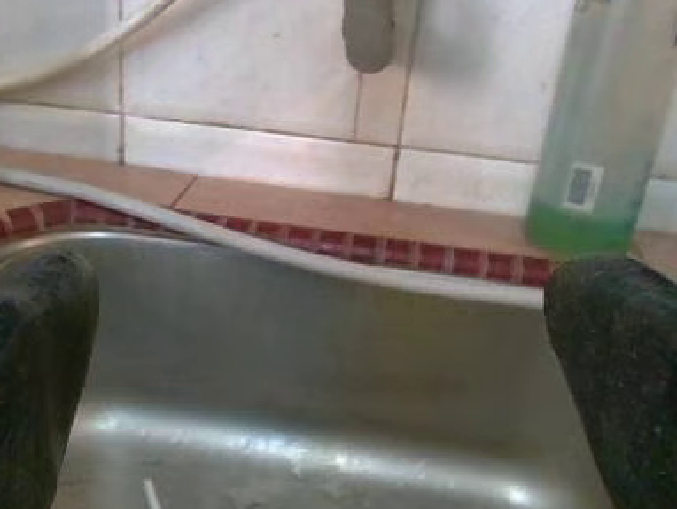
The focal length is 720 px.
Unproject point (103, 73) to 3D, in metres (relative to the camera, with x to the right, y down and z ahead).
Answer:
(-0.158, -0.121, 0.454)

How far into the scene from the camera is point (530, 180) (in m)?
0.467

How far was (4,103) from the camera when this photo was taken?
46.5cm

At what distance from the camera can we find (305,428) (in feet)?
1.458

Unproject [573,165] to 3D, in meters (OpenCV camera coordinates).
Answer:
(0.128, -0.050, 0.406)

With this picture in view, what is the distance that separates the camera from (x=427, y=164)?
46.6cm

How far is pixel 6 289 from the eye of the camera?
74 millimetres

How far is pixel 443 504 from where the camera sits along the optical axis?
433mm

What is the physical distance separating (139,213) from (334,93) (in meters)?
0.147

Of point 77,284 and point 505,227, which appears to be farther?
point 505,227

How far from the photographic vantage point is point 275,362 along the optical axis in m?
0.428

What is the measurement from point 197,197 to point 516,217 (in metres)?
0.206

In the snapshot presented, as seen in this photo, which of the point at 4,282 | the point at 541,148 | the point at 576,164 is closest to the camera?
the point at 4,282

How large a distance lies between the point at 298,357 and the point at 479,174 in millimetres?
166

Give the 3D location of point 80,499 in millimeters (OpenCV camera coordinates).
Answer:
(-151, 143, 403)

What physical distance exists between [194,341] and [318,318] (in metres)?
0.079

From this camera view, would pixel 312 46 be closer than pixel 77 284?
No

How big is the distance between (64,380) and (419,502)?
382 mm

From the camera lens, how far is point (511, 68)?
1.442 feet

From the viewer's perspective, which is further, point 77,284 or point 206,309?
point 206,309

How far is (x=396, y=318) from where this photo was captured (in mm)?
407

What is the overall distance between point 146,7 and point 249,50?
69 millimetres

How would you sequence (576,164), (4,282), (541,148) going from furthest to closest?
1. (541,148)
2. (576,164)
3. (4,282)
